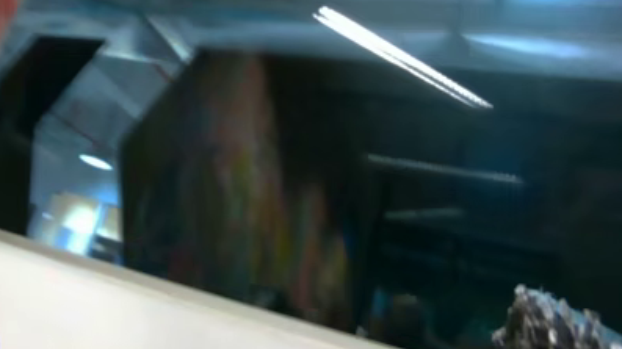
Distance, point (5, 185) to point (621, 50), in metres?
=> 1.564
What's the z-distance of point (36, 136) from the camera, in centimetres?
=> 149.7
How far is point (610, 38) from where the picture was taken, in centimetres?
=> 114.8
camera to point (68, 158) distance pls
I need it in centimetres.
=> 142.5
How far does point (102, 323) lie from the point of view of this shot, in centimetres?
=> 75.4
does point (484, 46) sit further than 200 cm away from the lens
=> No
